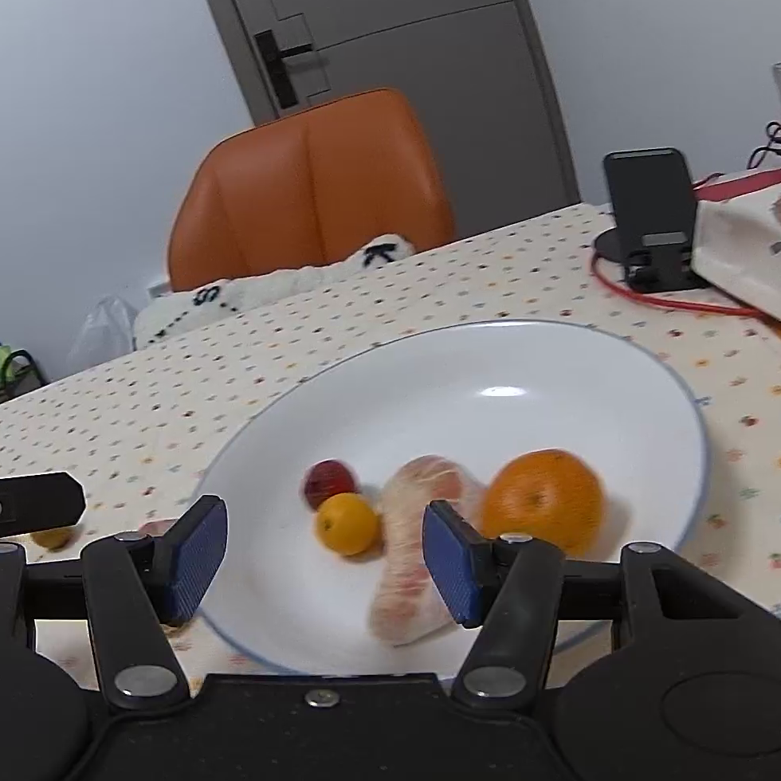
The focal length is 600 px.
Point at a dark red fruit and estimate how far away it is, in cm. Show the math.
Pixel: (328, 480)
Edge pixels: (302, 493), (350, 471)
Size in pixels = √((350 − 302)² + (493 − 471)²) = 53 px
Physical size ≈ 2.3 cm
Depth = focal length × physical size / size in pixels = 600 × 2.3 / 53 = 26.0 cm
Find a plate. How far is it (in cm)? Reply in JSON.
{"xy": [470, 393], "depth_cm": 28.8}
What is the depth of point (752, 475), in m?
0.189
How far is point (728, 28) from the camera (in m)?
0.692
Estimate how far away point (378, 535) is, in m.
0.231
